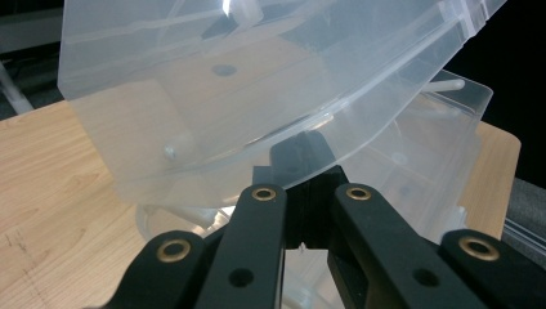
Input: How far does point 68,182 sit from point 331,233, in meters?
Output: 0.357 meters.
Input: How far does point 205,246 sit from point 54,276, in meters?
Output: 0.281 meters.
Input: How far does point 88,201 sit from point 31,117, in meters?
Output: 0.197 meters.
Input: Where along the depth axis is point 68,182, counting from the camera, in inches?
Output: 12.9 inches.
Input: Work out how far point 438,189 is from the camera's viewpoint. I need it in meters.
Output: 0.381 meters.
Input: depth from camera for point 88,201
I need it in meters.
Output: 0.313 meters.
